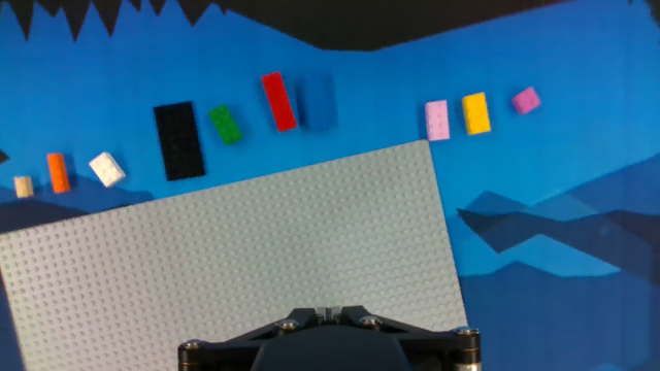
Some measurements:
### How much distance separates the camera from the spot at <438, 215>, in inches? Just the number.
16.1

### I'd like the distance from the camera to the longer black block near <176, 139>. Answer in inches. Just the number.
15.9

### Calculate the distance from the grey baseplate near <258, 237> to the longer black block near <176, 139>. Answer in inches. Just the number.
4.3

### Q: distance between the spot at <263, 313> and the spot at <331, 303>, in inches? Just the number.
2.3

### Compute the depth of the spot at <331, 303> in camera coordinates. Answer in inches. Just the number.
16.0

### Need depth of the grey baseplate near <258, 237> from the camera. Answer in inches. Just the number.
15.9

